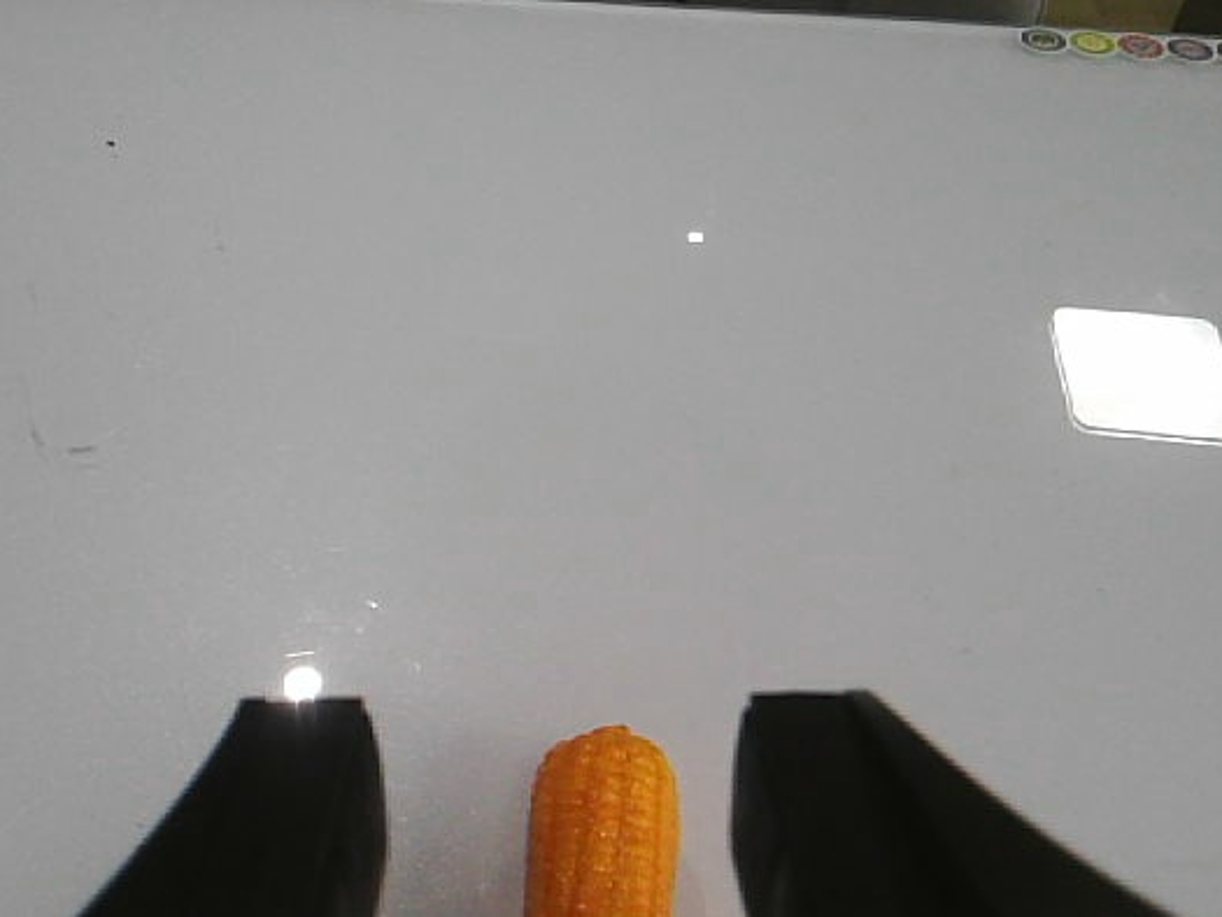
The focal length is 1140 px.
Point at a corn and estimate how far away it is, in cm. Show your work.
Position in the image: (601, 834)
Opposite edges: (528, 888), (672, 898)
Apparent span = sqrt((672 - 528)^2 + (898 - 888)^2) = 144 px
Actual span ≈ 3.9 cm
Distance = focal length * actual span / apparent span = 1140 * 3.9 / 144 = 30.9 cm
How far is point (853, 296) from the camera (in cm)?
53.8
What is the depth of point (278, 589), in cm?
42.5
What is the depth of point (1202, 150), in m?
0.622
